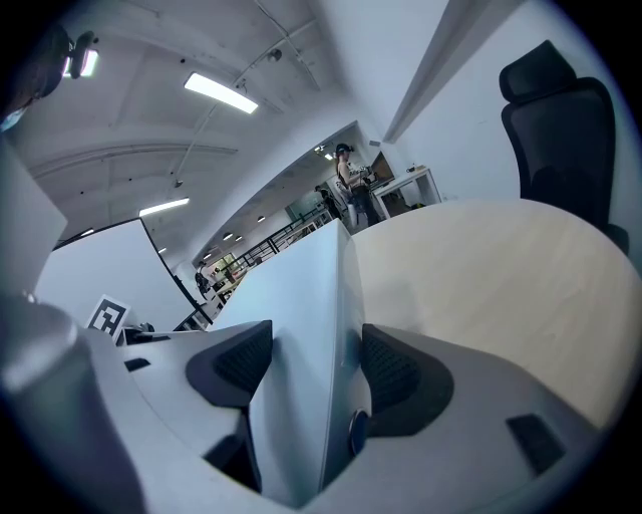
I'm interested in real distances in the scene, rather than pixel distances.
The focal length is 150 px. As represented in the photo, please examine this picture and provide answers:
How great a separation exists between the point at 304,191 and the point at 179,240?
5540 mm

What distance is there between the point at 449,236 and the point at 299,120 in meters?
3.63

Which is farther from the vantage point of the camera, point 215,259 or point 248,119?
point 215,259

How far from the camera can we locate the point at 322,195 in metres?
5.32

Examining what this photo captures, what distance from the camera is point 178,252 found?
195.37 inches

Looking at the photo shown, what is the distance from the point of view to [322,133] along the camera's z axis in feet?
8.55

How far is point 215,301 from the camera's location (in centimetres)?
190.0

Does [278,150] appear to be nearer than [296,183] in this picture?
Yes

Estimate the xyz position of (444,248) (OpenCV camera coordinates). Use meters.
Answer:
(0.300, -0.008, 0.293)

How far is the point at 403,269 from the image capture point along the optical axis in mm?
327

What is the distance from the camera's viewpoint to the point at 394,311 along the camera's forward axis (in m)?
0.24

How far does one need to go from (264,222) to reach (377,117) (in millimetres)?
4317

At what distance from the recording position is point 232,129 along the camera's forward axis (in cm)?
242.4

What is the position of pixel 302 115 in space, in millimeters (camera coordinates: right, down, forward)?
(-301, -2844, 2531)

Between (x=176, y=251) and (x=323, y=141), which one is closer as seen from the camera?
(x=323, y=141)

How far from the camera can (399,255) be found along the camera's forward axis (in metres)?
0.39

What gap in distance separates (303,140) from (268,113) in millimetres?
1061

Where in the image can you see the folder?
(301, 322)
